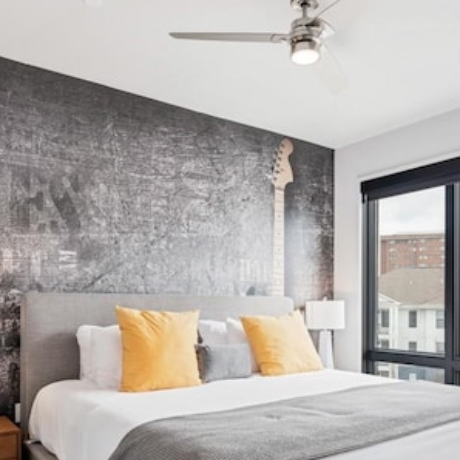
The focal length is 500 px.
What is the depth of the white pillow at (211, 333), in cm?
368.6
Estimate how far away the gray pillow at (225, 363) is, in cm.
341.2
